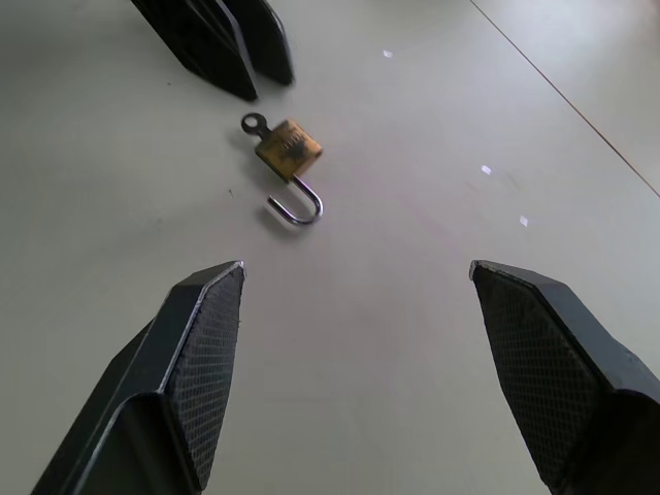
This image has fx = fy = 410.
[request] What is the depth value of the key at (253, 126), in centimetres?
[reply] The distance from the camera to the key at (253, 126) is 20.0cm.
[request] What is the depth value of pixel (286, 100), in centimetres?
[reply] The distance from the camera to pixel (286, 100) is 21.2cm.
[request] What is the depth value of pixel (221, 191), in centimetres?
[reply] The distance from the camera to pixel (221, 191) is 18.3cm.
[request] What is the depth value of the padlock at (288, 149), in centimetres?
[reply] The distance from the camera to the padlock at (288, 149) is 19.4cm.
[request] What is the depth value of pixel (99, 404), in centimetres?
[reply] The distance from the camera to pixel (99, 404) is 5.7cm.
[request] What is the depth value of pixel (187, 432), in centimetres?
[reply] The distance from the camera to pixel (187, 432) is 6.3cm.
